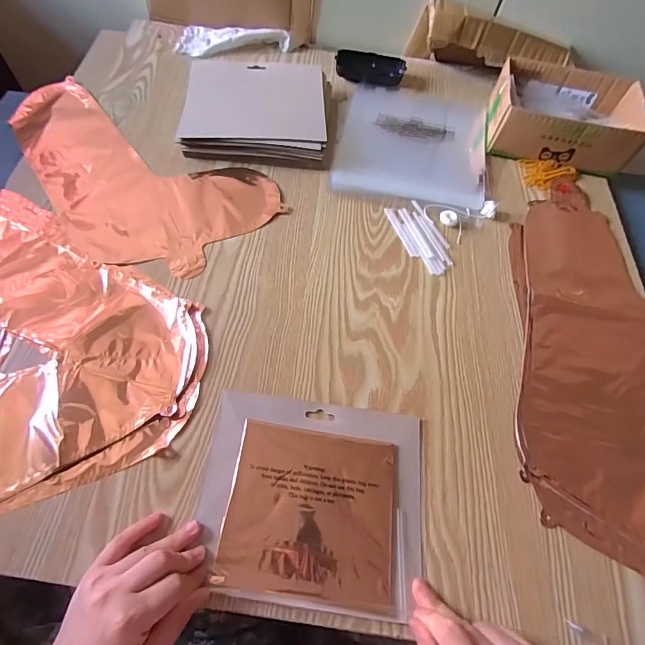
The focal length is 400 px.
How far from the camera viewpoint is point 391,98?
639mm

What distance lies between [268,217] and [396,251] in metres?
0.167

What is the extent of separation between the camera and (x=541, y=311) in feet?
1.556

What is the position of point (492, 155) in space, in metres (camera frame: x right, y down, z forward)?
(0.248, -0.247, 0.603)

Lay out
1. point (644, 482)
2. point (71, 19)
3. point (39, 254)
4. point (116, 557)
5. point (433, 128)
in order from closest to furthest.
point (116, 557) < point (644, 482) < point (39, 254) < point (433, 128) < point (71, 19)

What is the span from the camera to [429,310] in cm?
46.4

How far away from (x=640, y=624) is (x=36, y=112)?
0.915 metres

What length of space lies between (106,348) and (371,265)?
31.1cm

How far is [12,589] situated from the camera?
27.35 inches

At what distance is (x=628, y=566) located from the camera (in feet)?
1.183

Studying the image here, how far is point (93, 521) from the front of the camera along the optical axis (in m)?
0.330

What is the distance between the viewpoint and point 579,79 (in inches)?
23.73

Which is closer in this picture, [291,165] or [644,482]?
[644,482]

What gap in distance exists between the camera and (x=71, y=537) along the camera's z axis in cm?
32.3

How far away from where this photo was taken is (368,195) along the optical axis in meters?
0.540

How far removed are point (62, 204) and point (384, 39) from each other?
2.022 feet

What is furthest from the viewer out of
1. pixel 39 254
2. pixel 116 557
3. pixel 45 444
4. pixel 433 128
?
pixel 433 128

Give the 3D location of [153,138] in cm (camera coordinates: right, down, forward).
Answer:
(-24.7, -26.8, 55.7)

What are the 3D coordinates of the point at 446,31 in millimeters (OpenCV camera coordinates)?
(193, -455, 630)

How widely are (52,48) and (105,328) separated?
2.828ft

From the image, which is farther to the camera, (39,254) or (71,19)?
(71,19)

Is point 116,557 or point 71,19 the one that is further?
point 71,19

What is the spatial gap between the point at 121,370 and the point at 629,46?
3.018 feet
